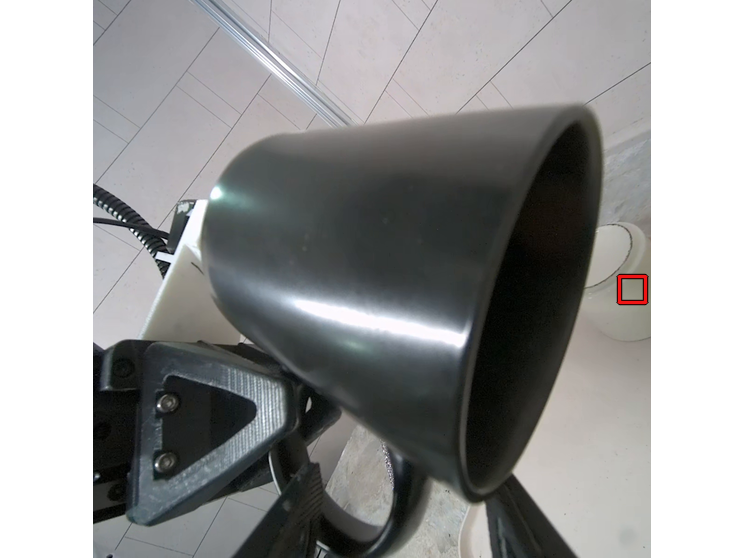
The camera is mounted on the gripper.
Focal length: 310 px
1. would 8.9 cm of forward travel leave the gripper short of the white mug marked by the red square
Yes.
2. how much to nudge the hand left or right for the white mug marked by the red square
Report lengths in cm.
About 20.5 cm to the right.
